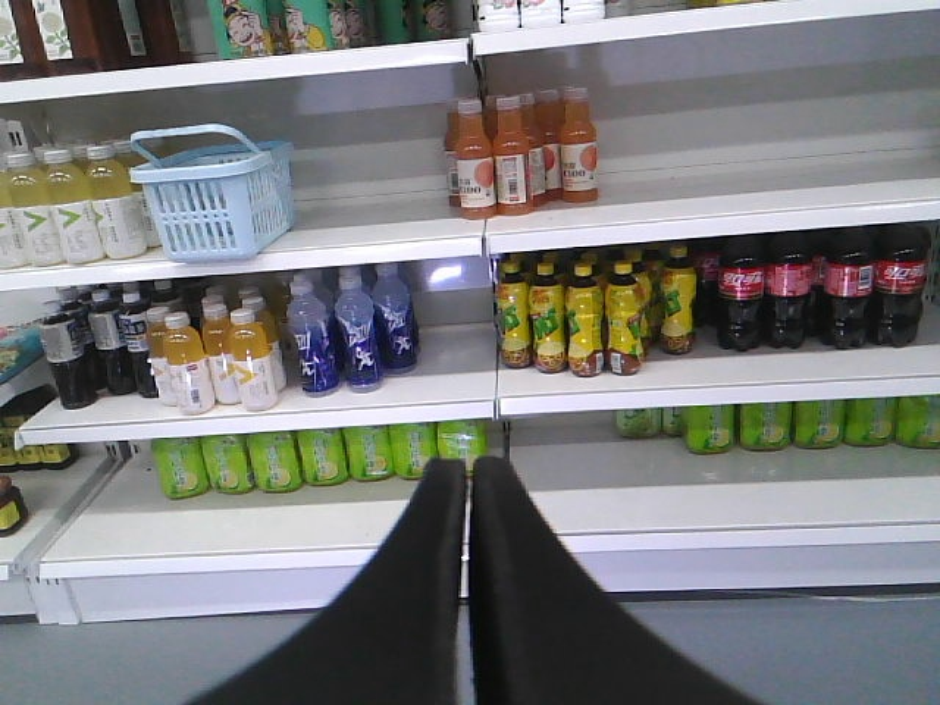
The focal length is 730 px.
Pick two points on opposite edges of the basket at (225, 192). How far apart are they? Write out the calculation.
True size ≈ 25.9 cm
Endpoints: (144, 196), (292, 189)
Size in pixels = √((292 - 144)² + (196 - 189)²) = 148 px
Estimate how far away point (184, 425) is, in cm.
132.5
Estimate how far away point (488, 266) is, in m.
1.572
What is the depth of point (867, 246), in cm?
127.3
